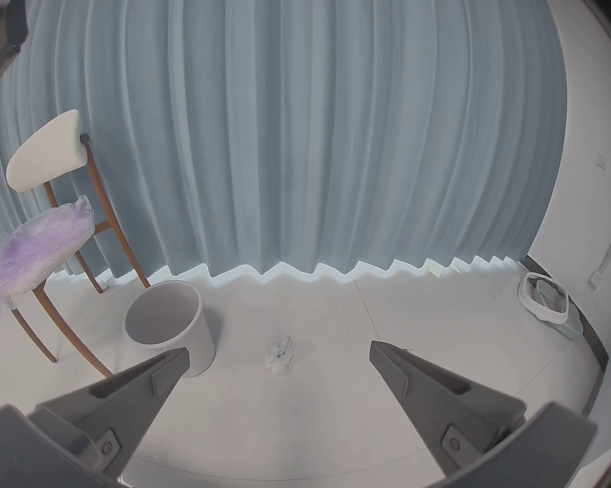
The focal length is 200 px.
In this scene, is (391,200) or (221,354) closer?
(221,354)

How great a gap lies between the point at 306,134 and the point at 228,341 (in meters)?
0.75

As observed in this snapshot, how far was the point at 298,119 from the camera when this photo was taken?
607mm

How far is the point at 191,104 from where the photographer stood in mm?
482

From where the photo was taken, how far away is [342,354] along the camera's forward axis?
591 millimetres

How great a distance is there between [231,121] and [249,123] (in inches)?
3.81

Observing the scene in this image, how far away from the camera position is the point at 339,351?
23.74 inches

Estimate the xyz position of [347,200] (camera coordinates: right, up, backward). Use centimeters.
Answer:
(16.7, 17.2, -76.6)

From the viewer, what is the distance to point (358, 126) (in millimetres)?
622

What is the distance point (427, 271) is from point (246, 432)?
42.76 inches

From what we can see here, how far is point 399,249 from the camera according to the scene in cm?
93.3

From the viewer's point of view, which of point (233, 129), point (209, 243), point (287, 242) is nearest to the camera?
point (233, 129)

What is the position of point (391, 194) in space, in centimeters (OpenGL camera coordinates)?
(35.3, 20.5, -77.7)

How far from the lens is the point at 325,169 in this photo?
678mm

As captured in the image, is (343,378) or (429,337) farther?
(429,337)

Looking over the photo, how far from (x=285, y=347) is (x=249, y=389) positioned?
167 mm

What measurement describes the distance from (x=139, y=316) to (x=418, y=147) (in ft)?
3.60

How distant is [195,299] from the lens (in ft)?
1.61

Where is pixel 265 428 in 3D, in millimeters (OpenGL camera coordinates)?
(-92, -478, -379)

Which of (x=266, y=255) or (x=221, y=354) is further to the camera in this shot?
(x=266, y=255)

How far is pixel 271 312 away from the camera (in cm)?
72.8

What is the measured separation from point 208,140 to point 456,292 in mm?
1274

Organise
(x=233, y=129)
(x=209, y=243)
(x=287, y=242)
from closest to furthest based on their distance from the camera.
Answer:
(x=233, y=129), (x=209, y=243), (x=287, y=242)
